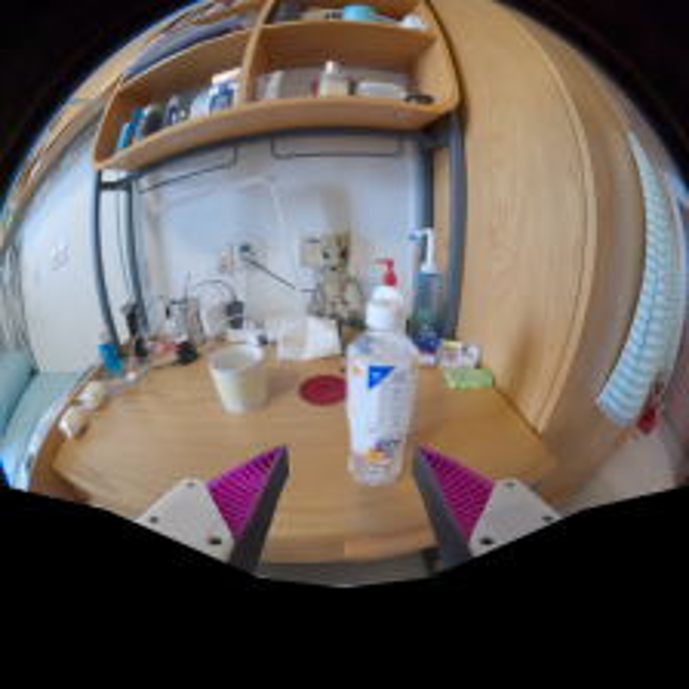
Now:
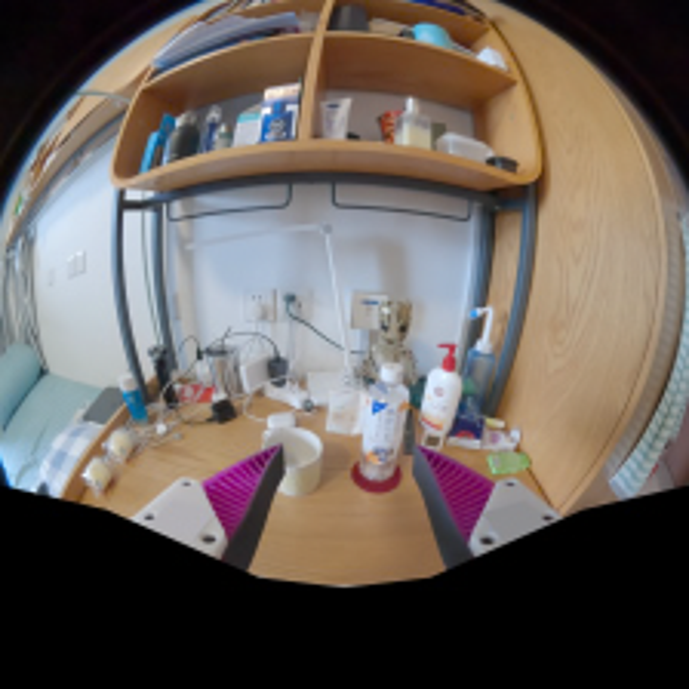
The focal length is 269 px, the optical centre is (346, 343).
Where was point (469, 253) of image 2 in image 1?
[410, 190]
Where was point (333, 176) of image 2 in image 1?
[272, 134]
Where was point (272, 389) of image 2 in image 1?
[231, 332]
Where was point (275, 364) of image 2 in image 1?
[232, 307]
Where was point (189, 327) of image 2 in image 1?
[158, 289]
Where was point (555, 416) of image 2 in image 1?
[508, 319]
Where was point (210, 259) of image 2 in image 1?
[174, 224]
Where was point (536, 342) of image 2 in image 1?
[478, 253]
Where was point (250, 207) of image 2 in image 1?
[207, 174]
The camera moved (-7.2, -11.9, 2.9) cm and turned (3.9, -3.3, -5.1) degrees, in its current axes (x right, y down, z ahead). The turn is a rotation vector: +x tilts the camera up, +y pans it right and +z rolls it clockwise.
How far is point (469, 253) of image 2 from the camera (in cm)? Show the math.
In image 1: (410, 190)
Lens distortion: too large to triangulate
Depth by eye ≈ 62.1 cm
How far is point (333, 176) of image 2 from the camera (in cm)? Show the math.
In image 1: (272, 134)
Lens distortion: too large to triangulate
Depth by eye ≈ 44.1 cm
